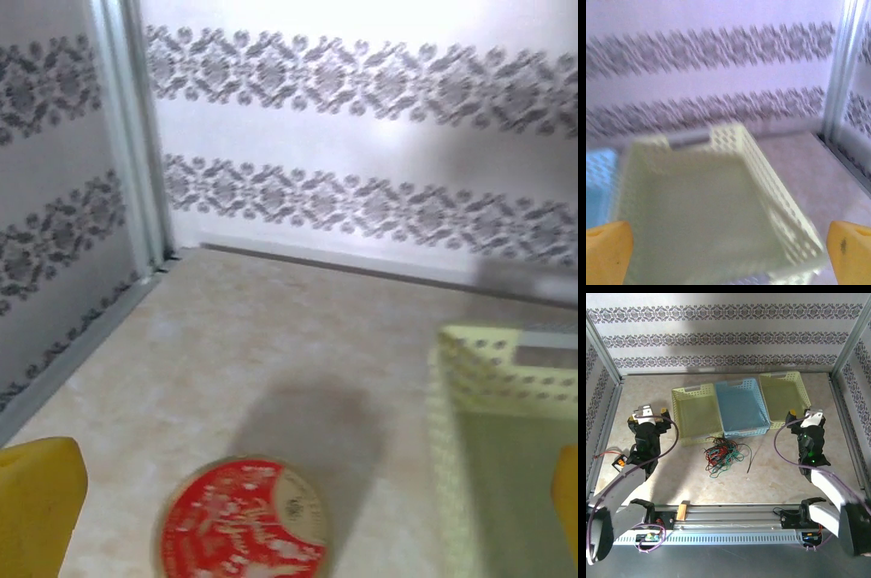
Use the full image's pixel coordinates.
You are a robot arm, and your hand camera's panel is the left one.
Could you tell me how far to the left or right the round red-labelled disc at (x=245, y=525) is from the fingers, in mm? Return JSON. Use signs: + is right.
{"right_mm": -40}

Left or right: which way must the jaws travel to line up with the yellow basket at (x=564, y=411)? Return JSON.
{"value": "right"}

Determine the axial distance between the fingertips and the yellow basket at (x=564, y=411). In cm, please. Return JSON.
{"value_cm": 23.1}

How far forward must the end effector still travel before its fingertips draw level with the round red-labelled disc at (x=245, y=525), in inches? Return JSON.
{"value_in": 4.3}

